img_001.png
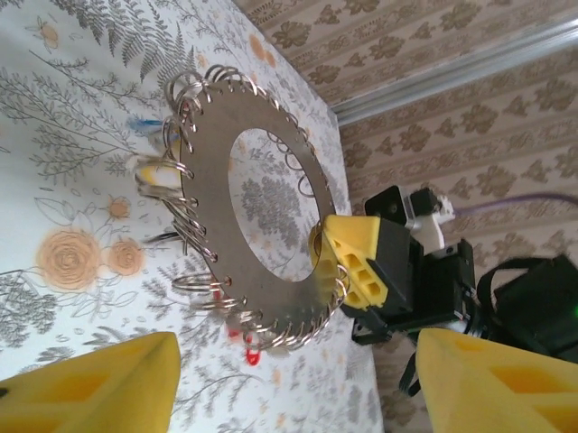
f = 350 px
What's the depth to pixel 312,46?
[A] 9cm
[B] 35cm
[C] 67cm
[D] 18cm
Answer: [C] 67cm
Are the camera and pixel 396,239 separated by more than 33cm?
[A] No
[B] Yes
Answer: [A] No
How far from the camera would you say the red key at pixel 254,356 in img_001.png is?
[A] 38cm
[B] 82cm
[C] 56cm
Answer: [A] 38cm
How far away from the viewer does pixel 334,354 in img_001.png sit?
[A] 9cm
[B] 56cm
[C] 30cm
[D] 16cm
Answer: [B] 56cm
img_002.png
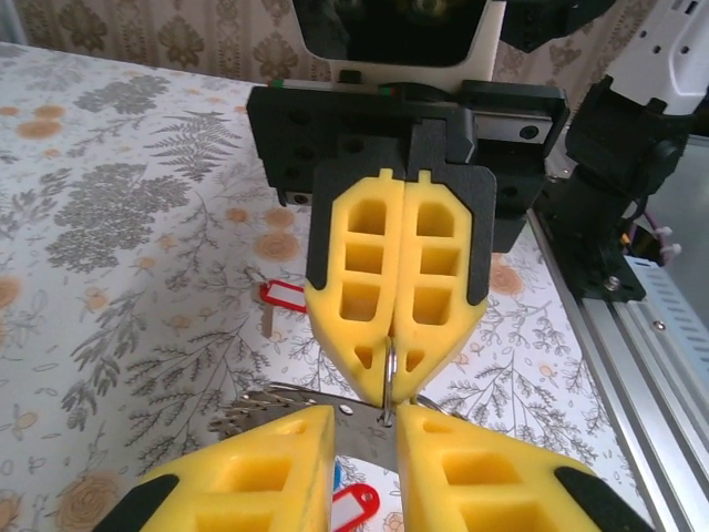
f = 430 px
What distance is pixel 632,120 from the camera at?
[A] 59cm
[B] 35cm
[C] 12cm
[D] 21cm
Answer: [B] 35cm
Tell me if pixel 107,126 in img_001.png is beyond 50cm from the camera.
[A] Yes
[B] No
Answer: [B] No
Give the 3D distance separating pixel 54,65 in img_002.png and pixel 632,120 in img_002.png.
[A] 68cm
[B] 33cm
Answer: [A] 68cm
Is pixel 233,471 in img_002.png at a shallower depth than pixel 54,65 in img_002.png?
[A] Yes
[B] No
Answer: [A] Yes
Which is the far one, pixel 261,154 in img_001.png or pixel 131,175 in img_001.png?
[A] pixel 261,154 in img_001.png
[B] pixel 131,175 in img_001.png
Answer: [A] pixel 261,154 in img_001.png
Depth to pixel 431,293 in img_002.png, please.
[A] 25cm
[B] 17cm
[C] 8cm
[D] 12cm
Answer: [D] 12cm
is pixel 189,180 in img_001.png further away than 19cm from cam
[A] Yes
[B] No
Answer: [B] No
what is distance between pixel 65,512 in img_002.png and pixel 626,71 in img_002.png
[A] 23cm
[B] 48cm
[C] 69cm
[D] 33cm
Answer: [B] 48cm
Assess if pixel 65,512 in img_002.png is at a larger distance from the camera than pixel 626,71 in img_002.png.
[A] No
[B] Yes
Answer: [A] No
